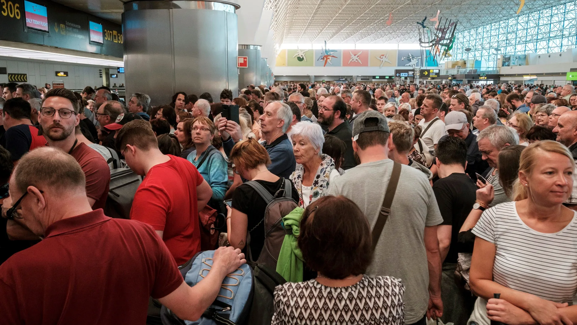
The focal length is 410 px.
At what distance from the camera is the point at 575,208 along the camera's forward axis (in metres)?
2.46

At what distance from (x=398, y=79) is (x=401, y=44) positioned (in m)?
16.1

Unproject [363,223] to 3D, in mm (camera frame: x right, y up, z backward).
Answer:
(321, -258, -1754)

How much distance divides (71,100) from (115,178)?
2.21 ft

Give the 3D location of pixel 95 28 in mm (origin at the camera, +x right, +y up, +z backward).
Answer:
(-5740, 3974, -12211)

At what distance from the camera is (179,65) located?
880cm

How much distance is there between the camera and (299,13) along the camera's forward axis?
36938 millimetres

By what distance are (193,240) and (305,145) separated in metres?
1.08

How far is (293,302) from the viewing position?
1721 mm

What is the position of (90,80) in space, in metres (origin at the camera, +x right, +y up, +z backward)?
(-11.21, 4.62, -23.23)

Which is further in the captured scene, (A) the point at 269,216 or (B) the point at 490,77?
(B) the point at 490,77

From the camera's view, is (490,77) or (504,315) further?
(490,77)

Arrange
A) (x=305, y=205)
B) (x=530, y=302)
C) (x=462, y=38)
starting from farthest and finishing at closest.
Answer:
1. (x=462, y=38)
2. (x=305, y=205)
3. (x=530, y=302)

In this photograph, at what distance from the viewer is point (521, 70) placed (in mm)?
31766

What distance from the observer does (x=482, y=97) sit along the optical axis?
15500 mm

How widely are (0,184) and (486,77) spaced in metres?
34.6

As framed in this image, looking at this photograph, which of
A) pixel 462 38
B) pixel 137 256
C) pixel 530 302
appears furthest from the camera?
pixel 462 38

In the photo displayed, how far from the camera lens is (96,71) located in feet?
78.5

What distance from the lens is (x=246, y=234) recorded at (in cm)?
267

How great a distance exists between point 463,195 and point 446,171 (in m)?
0.30

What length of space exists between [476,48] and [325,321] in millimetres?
53288

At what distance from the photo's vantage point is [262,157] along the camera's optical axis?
114 inches

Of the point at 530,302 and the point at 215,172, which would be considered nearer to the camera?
the point at 530,302
